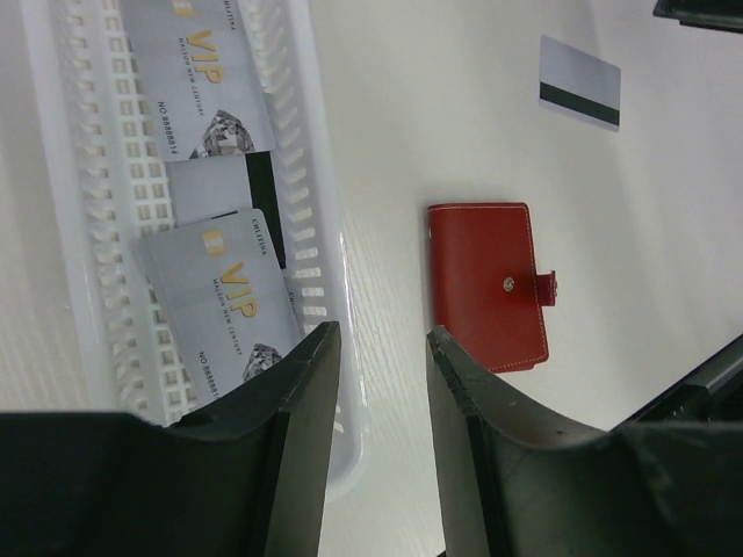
Pushed sideways the long way to the frame's border, which border does the red wallet hit, right or left? Return JSON. Answer: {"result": "left"}
Suppose you tipped the photo onto its side so its top edge faced right. Which of the grey credit card near (189,43) or the red wallet would sit nearer the right edge? Return JSON. Answer: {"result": "the grey credit card"}
Which direction, left or right, in the camera's frame, would you tell someone to slide the red wallet so it sits level with the gripper side to side? Return JSON. Answer: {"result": "left"}
Hit the grey credit card near (189,43) from its left side, as seen in the image: would it move toward the picture's middle? Return JSON. Answer: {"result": "yes"}
In a horizontally flipped, selfie-style version of this photo, is the grey credit card near (189,43) on the left or right? Return JSON. Answer: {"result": "right"}
